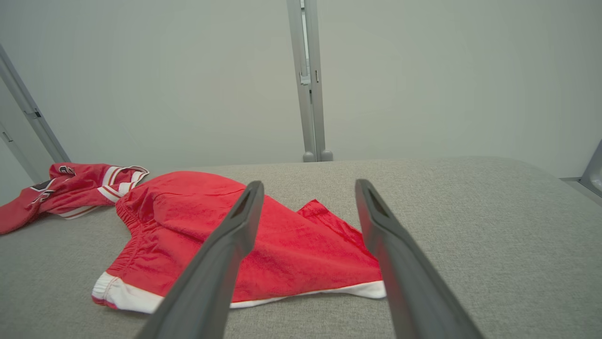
The distance from the camera to the surface at <487, 225> is 10.6 in.
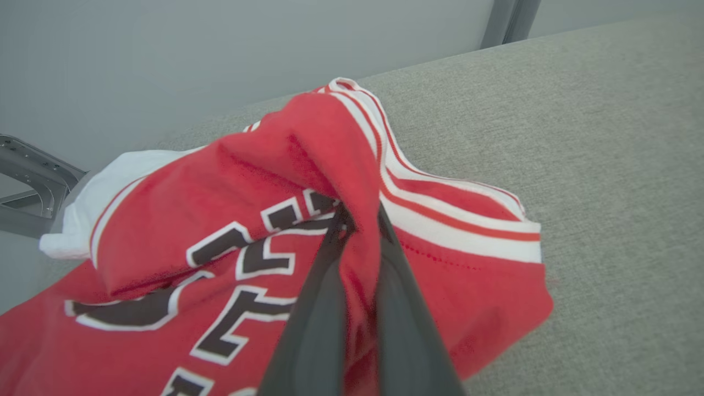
The distance from the camera to the surface at <637, 127> is 6.1 in.
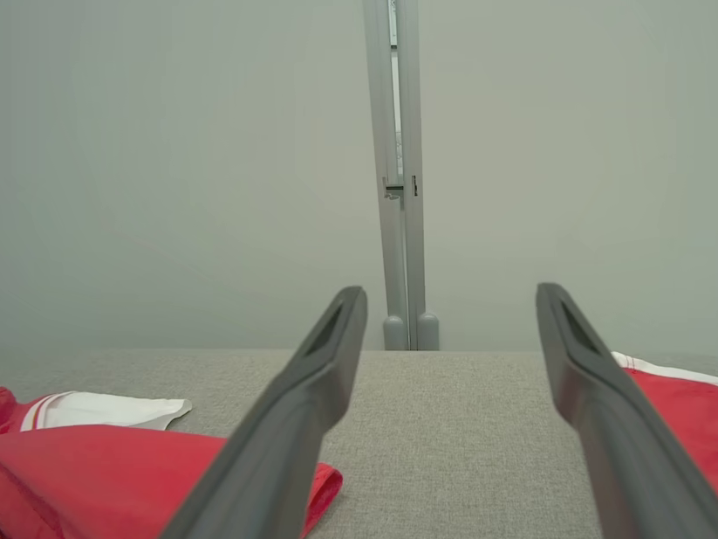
The distance from the camera to the surface at <716, 99> is 21.6 in.
